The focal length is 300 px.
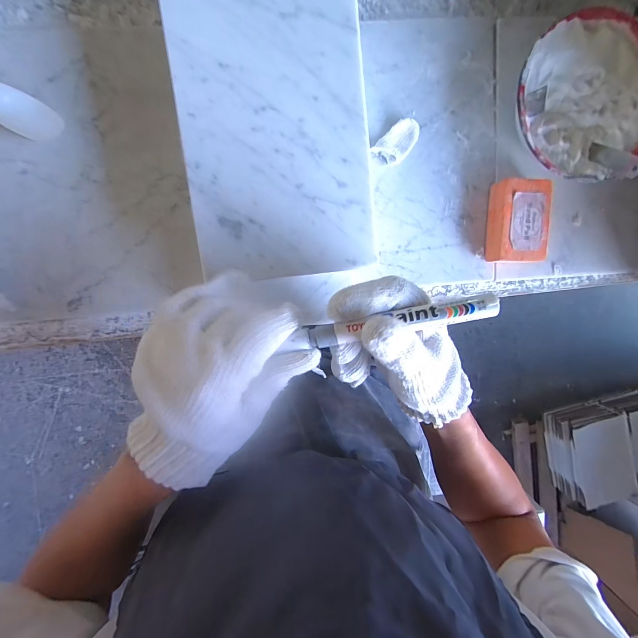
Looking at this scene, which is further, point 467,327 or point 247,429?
point 467,327

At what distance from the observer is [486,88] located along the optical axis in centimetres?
35.6

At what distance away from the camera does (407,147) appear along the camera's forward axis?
35.0cm

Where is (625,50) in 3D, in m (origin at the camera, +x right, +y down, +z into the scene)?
(0.330, -0.288, 0.317)

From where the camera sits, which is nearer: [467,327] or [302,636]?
[302,636]

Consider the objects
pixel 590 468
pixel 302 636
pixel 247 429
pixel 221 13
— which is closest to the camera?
pixel 302 636

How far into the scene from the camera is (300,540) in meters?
0.164

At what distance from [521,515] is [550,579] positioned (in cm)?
9.4

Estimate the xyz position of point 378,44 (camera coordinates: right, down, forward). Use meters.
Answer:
(0.069, -0.317, 0.341)

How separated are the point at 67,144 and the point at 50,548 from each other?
1.288 feet

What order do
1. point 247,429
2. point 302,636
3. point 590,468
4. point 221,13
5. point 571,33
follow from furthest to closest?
point 590,468 → point 571,33 → point 221,13 → point 247,429 → point 302,636

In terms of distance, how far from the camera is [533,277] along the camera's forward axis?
389 mm

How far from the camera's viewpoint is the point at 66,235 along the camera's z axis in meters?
0.337

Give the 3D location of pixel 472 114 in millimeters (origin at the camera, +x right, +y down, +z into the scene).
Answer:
(185, -246, 356)

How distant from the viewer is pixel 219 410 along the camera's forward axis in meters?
0.172

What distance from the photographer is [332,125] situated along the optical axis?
24.4 cm

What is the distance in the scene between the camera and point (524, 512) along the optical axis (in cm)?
29.6

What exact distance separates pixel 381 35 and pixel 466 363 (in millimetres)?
1236

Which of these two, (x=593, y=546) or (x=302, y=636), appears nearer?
(x=302, y=636)

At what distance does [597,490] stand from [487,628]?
1456 mm

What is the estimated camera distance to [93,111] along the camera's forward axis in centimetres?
32.7

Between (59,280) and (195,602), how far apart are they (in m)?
0.362

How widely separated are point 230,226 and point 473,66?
357 millimetres
